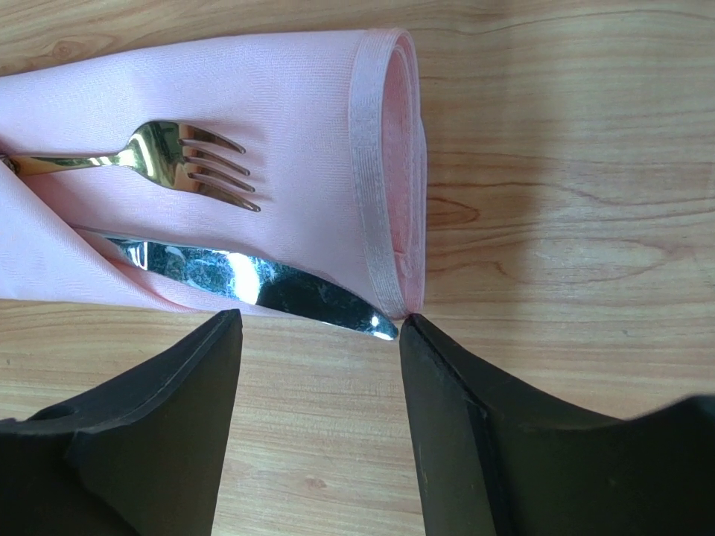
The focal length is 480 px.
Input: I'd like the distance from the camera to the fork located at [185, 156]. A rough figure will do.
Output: 15 centimetres
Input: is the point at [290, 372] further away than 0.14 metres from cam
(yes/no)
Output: yes
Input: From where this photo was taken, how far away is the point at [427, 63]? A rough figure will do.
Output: 13 centimetres
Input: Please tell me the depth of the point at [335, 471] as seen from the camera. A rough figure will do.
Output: 20 centimetres
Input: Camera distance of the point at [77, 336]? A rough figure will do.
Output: 21 centimetres
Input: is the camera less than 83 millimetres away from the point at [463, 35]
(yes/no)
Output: no
